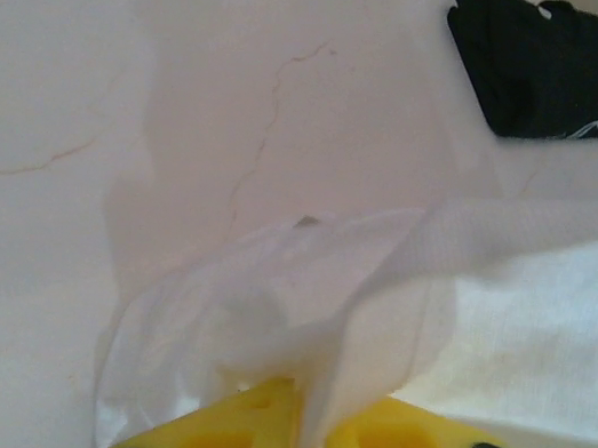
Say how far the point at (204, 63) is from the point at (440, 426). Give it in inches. roughly 13.4 in
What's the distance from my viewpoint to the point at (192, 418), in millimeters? About 73 mm.
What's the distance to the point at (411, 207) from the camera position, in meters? I'd estimate 0.387 m.
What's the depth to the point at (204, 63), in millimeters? It's 355 mm away.
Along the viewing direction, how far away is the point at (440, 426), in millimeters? The camera is 69 mm from the point at (440, 426).
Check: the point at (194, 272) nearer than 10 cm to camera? Nope.
